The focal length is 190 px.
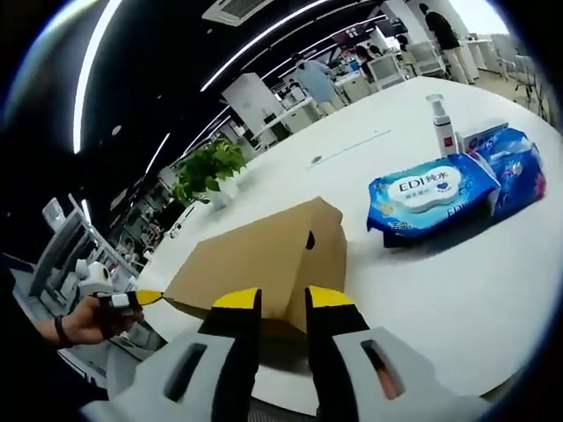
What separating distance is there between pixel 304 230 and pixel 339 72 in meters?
5.68

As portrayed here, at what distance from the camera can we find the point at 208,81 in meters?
3.34

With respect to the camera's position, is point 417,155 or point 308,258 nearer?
point 308,258

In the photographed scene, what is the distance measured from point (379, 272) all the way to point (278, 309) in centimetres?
14.1

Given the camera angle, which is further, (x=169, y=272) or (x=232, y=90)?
(x=232, y=90)

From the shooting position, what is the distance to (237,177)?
117.0cm

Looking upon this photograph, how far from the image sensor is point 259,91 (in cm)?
456.6

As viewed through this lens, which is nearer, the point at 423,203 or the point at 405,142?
the point at 423,203

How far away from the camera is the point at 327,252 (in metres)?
0.18

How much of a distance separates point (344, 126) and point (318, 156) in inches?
8.84

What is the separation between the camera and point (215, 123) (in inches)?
204.56

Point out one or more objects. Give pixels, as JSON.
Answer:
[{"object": "pump bottle", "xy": [442, 123]}]

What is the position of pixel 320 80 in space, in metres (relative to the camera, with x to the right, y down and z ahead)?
(0.523, -1.741, 2.055)

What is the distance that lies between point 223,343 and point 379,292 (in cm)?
18.1

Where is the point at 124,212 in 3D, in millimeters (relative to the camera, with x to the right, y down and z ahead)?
(-4970, 130, 4287)

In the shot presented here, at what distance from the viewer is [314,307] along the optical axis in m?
0.08

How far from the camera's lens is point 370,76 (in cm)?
177.1

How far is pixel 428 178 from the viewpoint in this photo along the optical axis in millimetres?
185
